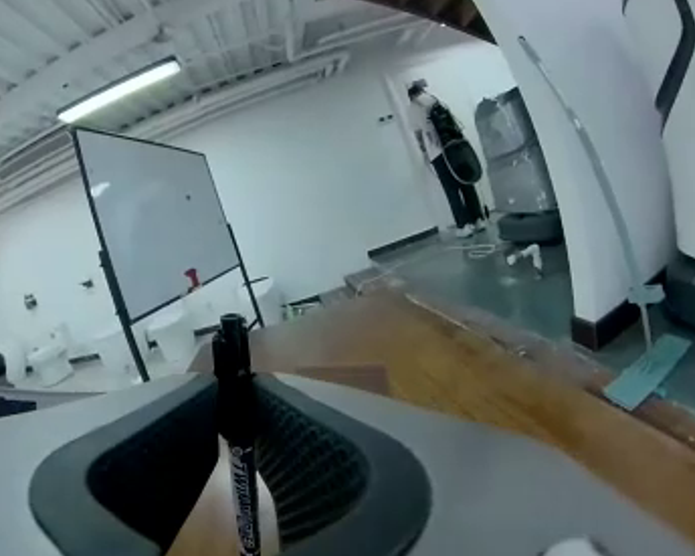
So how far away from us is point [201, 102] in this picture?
about 2.576 m
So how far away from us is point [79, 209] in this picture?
about 2.727 m
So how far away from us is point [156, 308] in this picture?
about 1.166 m
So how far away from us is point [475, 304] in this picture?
about 1.712 m
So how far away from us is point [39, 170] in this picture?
about 2.105 m
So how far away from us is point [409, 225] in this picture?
about 3.595 m
